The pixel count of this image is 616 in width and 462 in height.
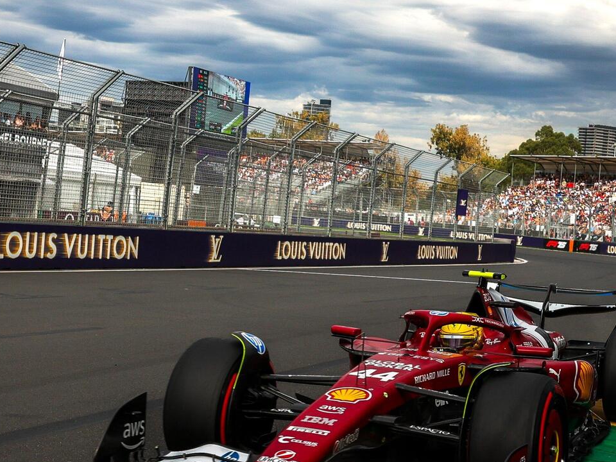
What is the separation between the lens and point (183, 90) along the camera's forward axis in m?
17.6

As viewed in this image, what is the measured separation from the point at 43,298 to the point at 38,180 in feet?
14.1

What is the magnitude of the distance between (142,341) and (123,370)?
54.8 inches

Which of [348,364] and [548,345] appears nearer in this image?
[548,345]

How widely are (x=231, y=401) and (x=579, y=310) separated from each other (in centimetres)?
353

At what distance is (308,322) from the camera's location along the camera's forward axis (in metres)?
10.9

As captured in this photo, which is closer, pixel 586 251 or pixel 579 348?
pixel 579 348

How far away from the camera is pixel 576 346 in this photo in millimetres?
7087

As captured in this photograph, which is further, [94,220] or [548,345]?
[94,220]

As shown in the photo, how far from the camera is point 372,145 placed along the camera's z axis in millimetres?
23995

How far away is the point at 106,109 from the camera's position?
52.6ft

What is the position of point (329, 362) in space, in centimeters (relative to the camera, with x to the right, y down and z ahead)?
(17, 106, 814)

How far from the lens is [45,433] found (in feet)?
17.2

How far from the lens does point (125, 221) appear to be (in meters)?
17.1

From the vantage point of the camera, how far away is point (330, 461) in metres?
4.22

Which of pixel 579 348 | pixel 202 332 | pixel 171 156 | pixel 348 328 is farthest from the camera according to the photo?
pixel 171 156

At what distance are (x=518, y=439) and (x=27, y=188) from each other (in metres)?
12.3

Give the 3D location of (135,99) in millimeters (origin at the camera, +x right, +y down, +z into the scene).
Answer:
(-2899, -2207, 16735)

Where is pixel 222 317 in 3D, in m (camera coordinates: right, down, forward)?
(-0.91, 0.93, 10.74)

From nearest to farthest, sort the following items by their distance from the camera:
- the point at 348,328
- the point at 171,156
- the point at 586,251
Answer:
the point at 348,328 → the point at 171,156 → the point at 586,251

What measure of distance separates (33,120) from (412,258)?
44.5ft

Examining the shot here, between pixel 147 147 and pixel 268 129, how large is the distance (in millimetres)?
3278

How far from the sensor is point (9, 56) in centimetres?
1377
